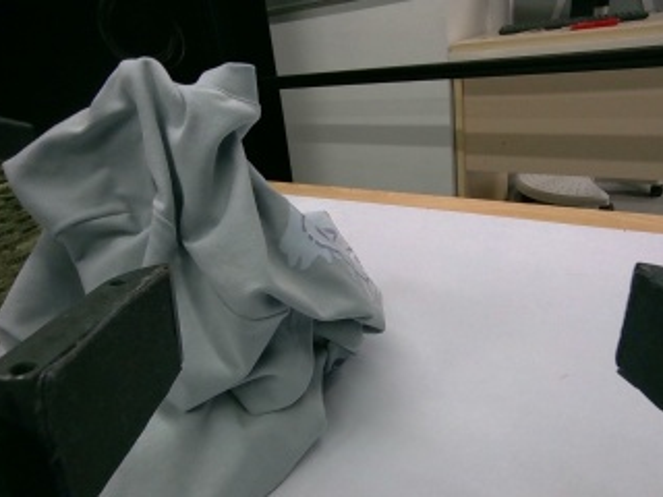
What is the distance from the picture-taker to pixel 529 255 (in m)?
0.387

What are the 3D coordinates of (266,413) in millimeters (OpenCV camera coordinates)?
(-32, 83, 230)

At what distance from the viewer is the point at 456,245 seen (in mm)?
424

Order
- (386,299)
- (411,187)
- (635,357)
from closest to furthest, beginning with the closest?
(635,357) < (386,299) < (411,187)

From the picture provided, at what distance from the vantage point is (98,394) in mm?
68

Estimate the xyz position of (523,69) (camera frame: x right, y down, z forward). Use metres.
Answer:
(0.464, -0.433, 1.057)

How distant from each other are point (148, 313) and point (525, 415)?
0.218m

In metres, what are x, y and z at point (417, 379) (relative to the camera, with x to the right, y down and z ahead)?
(0.053, 0.080, 0.271)

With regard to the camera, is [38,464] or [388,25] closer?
[38,464]

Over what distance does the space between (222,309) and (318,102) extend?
1717 millimetres

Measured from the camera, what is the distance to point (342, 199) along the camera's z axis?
1.960 ft

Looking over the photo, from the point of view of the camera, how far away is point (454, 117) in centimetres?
151.5

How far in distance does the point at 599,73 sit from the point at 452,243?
1.136 metres

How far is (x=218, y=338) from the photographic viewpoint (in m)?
0.210

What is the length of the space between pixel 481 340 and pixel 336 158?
1.629 metres

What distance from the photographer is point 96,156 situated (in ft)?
0.699

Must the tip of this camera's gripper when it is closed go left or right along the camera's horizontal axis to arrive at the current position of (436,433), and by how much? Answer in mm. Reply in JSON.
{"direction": "right", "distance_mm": 40}

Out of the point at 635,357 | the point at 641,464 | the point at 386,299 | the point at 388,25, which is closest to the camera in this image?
the point at 635,357

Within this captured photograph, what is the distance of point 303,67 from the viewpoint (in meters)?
1.777

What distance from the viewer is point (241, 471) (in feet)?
0.697

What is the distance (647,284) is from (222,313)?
0.555ft

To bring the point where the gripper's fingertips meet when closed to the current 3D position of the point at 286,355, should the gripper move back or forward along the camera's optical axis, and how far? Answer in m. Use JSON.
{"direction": "forward", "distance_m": 0.120}

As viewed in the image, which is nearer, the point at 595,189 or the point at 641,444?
the point at 641,444

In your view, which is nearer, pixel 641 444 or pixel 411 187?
pixel 641 444

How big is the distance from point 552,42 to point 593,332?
1232mm

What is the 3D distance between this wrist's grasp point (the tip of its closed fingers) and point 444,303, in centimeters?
24.1

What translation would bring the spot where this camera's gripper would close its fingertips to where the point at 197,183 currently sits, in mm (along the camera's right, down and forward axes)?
(-74, -35, 90)
